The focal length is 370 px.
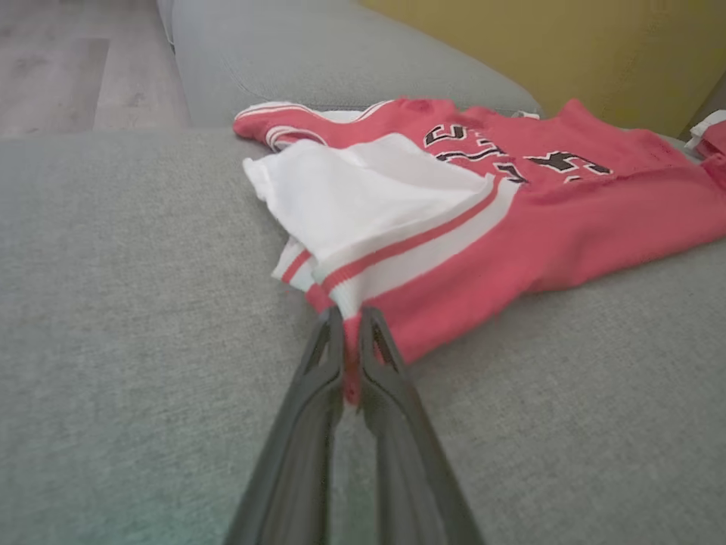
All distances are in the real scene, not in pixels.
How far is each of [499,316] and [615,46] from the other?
0.689 m

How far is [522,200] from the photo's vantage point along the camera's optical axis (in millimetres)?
217

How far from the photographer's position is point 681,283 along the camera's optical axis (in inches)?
7.87

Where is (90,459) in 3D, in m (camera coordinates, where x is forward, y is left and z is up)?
(0.090, 0.072, -0.049)

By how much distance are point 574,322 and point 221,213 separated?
0.552ft

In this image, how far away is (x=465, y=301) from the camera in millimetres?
144

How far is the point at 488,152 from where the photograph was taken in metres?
0.273

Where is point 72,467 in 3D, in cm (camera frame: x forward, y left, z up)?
(8.8, 7.5, -5.0)

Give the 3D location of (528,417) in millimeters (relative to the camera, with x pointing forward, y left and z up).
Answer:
(123, -56, -49)

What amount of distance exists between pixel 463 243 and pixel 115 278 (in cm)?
13.9

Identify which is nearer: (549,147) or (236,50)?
(549,147)

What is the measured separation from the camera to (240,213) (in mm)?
179

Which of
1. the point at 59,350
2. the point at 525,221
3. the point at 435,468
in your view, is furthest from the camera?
the point at 525,221

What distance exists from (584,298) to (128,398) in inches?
7.39

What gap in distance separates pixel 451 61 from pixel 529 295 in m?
0.629

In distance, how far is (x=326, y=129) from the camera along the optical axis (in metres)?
0.262

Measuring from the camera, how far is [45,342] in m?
0.112

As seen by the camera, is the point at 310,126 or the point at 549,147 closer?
the point at 310,126

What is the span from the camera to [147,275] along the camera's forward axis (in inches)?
5.50

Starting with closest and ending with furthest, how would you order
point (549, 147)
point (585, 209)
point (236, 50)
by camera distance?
point (585, 209) → point (549, 147) → point (236, 50)

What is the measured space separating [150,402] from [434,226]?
0.394 ft

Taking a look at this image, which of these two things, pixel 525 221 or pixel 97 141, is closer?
pixel 525 221

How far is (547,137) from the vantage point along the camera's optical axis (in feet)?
1.132
